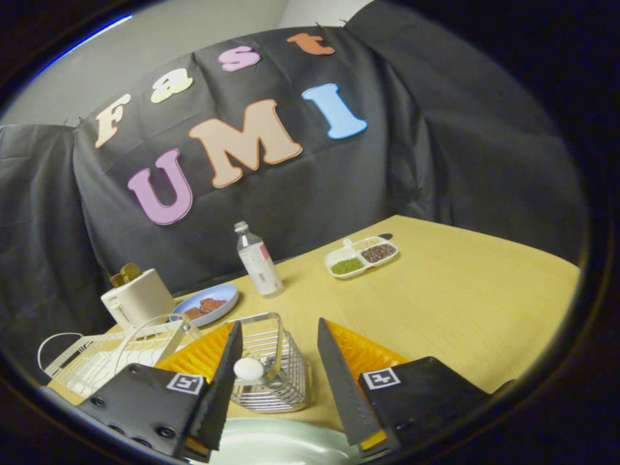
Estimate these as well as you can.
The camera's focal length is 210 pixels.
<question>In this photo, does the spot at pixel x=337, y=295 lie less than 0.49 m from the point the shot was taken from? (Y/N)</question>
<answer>Y</answer>
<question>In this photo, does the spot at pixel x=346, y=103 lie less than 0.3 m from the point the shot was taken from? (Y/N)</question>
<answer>N</answer>
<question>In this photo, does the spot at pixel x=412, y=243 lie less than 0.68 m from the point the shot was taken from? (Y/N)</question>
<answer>Y</answer>
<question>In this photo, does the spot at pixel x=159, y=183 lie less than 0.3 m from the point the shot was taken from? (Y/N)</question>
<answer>N</answer>
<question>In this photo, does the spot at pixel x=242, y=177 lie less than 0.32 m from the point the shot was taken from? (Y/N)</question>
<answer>N</answer>
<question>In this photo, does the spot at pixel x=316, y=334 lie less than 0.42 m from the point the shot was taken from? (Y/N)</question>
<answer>Y</answer>
